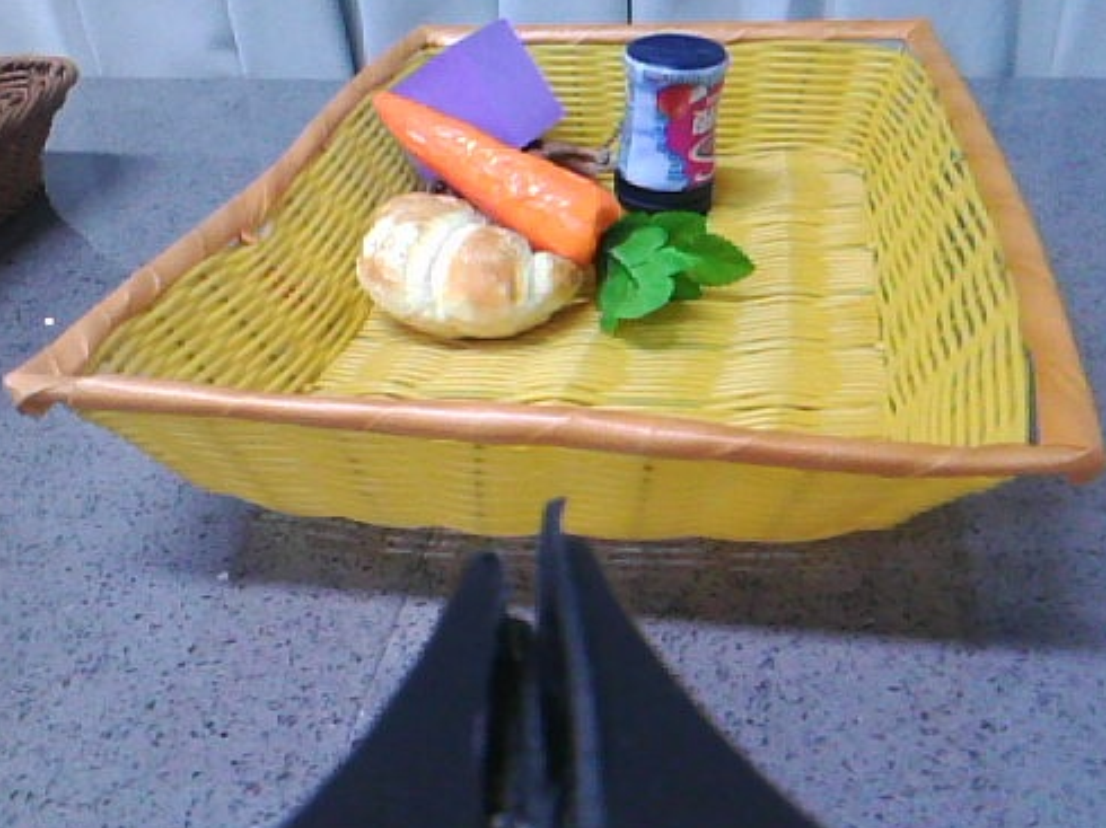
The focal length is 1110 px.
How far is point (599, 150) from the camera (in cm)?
62.3
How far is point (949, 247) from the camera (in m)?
0.405
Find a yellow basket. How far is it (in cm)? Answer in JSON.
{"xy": [890, 371], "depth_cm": 40.9}
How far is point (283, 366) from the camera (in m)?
0.424
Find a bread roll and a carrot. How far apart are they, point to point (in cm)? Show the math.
Bread roll: at (459, 276), depth ≈ 42.5 cm
Carrot: at (558, 208), depth ≈ 46.7 cm
Offset in the image plane ≈ 5.0 cm
Depth offset = 46.7 - 42.5 = 4.2 cm
Distance = sqrt(offset in the image plane^2 + depth offset^2) = sqrt(5.0^2 + 4.2^2) = 6.5 cm
